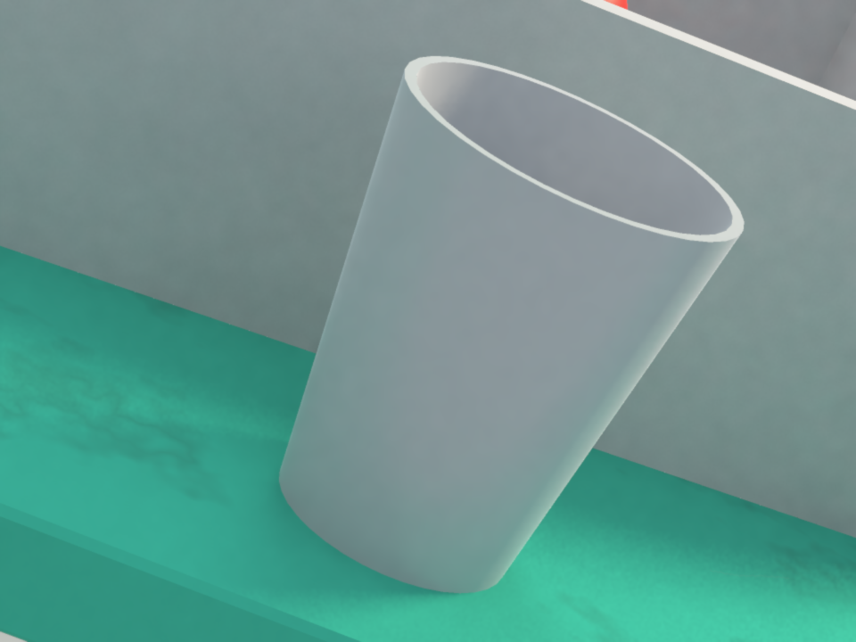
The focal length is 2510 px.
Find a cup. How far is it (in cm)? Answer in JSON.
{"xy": [490, 318], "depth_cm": 56.1}
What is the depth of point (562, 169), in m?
0.629
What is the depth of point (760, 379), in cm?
71.9
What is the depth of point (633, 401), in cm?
71.7
